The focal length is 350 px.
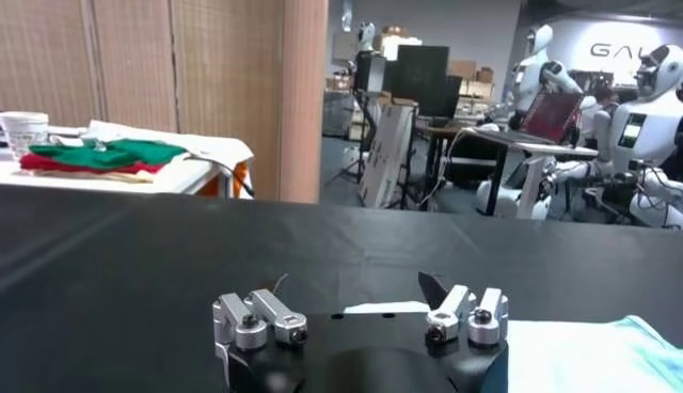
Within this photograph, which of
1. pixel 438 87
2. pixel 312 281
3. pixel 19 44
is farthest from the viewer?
pixel 438 87

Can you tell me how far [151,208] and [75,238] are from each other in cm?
12.0

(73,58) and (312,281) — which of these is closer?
(312,281)

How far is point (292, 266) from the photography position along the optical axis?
1.334 feet

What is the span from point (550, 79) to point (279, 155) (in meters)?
2.175

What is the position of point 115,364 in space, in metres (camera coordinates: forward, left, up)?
(0.249, 0.164, -0.118)

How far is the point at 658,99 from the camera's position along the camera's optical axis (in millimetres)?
1661

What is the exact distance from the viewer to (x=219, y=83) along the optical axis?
5.471 ft

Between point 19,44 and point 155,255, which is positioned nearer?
point 155,255

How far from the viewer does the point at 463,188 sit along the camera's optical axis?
12.630ft

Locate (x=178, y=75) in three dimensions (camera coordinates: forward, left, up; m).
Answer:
(1.566, 0.746, 0.559)

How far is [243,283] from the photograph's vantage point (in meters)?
0.363

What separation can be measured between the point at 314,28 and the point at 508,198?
2005 mm

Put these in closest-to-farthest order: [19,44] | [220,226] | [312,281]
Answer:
[312,281]
[220,226]
[19,44]

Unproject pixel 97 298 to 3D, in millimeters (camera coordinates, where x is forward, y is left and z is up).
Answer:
(318, 227, -90)

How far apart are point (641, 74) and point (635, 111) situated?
0.572 ft

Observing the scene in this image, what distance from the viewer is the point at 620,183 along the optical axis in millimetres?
1457

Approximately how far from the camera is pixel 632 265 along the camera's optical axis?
48.1 cm

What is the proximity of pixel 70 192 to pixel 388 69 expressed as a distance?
8.918 ft

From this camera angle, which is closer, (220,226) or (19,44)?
(220,226)

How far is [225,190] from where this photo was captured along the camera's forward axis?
1133 mm

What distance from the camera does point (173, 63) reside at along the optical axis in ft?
5.067

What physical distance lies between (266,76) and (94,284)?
162.4 cm
